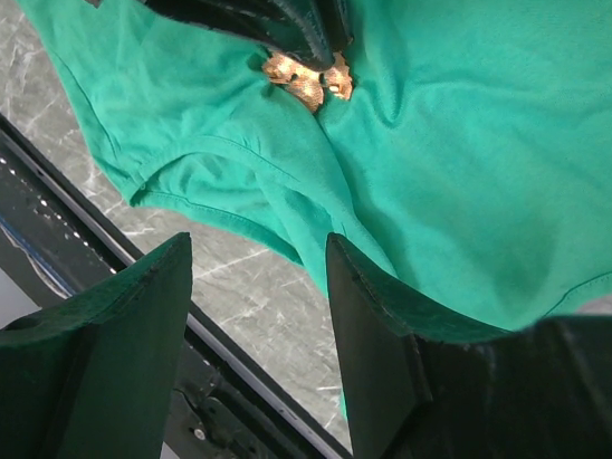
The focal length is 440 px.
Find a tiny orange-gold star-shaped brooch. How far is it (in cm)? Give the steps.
Position in the image: (307, 84)
Edge pixels: (270, 82), (350, 83)
Size in pixels = √((350 - 270)² + (83 - 82)²) = 80 px
Actual size ≈ 3.8 cm
Depth = focal length × actual size / size in pixels = 440 × 3.8 / 80 = 20.9 cm
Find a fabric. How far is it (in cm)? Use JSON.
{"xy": [467, 168], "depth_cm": 18.4}
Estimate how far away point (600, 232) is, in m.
0.175
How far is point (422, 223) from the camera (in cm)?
20.3
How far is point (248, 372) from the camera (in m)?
0.314
